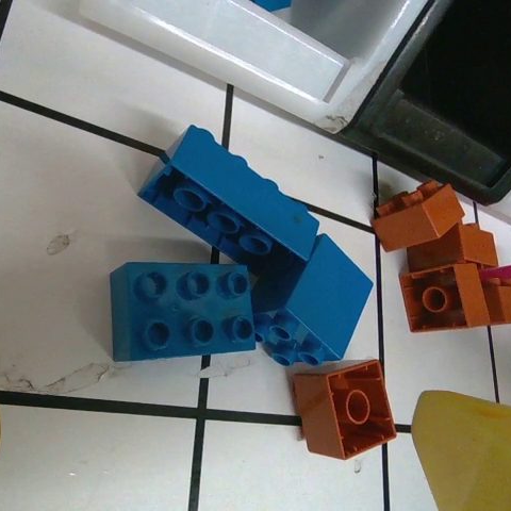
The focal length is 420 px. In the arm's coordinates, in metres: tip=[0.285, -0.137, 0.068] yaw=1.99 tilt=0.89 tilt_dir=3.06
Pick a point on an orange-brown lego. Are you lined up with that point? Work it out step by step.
Orange-brown lego: pixel (418, 217)
Spot straight below the gripper: (115, 401)
Gap right in the picture ~ 0.140 m
Gap up in the picture ~ 0.084 m
Picture right, in the arm's axes = (cos(yaw), sin(yaw)) = (cos(1.99), sin(1.99)) = (-0.407, 0.913)
Picture up, in the arm's axes = (-sin(yaw), cos(yaw)) = (-0.913, -0.407)
Move = gap right * picture right + gap up * picture up = 0.140 * (-0.407, 0.913) + 0.084 * (-0.913, -0.407) = (-0.134, 0.094) m
New position = tip + move = (0.285, -0.137) + (-0.134, 0.094) = (0.151, -0.043) m
Length of the move = sqrt((-0.134)**2 + 0.094**2) = 0.164 m
Lined up (within 0.02 m)? 0.164 >= 0.02, so no
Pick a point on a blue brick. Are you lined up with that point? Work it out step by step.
Blue brick: pixel (175, 309)
Spot straight below the gripper: (115, 401)
Gap right in the picture ~ 0.012 m
Gap up in the picture ~ 0.030 m
Picture right, in the arm's axes = (cos(yaw), sin(yaw)) = (cos(1.99), sin(1.99)) = (-0.407, 0.913)
Picture up, in the arm's axes = (-sin(yaw), cos(yaw)) = (-0.913, -0.407)
Move = gap right * picture right + gap up * picture up = 0.012 * (-0.407, 0.913) + 0.030 * (-0.913, -0.407) = (-0.032, -0.001) m
New position = tip + move = (0.285, -0.137) + (-0.032, -0.001) = (0.253, -0.138) m
Length of the move = sqrt((-0.032)**2 + (-0.001)**2) = 0.032 m
Lined up (within 0.02 m)? 0.032 >= 0.02, so no
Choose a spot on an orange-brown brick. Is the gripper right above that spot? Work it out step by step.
Orange-brown brick: pixel (466, 244)
Spot straight below the gripper: (115, 401)
Gap right in the picture ~ 0.169 m
Gap up in the picture ~ 0.072 m
Picture right, in the arm's axes = (cos(yaw), sin(yaw)) = (cos(1.99), sin(1.99)) = (-0.407, 0.913)
Picture up, in the arm's axes = (-sin(yaw), cos(yaw)) = (-0.913, -0.407)
Move = gap right * picture right + gap up * picture up = 0.169 * (-0.407, 0.913) + 0.072 * (-0.913, -0.407) = (-0.135, 0.125) m
New position = tip + move = (0.285, -0.137) + (-0.135, 0.125) = (0.150, -0.012) m
Length of the move = sqrt((-0.135)**2 + 0.125**2) = 0.184 m
Lined up (within 0.02 m)? 0.184 >= 0.02, so no
